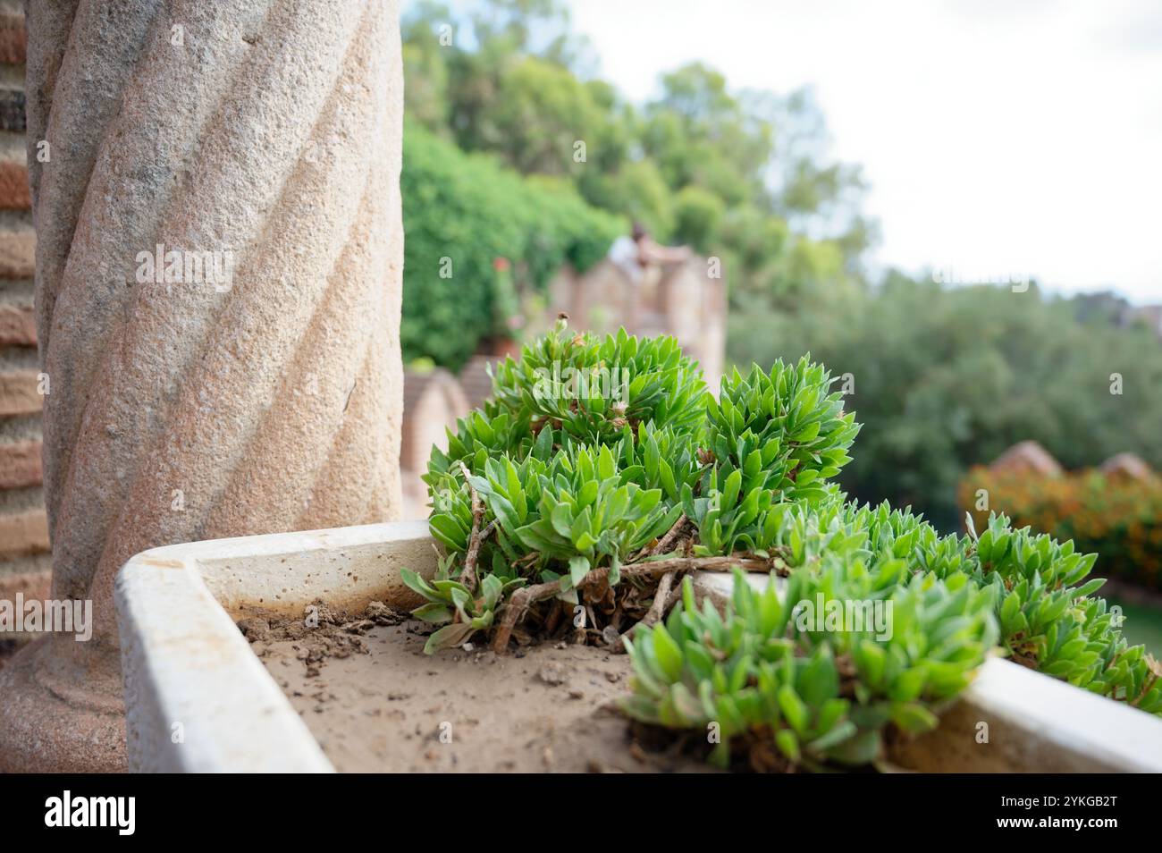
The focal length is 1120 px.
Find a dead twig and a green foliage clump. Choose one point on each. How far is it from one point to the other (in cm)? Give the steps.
Dead twig: at (627, 570), depth ≈ 80.6 cm
Green foliage clump: at (812, 667), depth ≈ 59.8 cm
Gap across the image ≈ 9.3 cm
Depth gap = 80.6 - 59.8 = 20.8 cm
Total distance = √(gap across the image² + depth gap²) = √(9.3² + 20.8²) = 22.8 cm
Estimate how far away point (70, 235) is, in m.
0.933
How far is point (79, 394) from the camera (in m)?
0.914
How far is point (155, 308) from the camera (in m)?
0.876
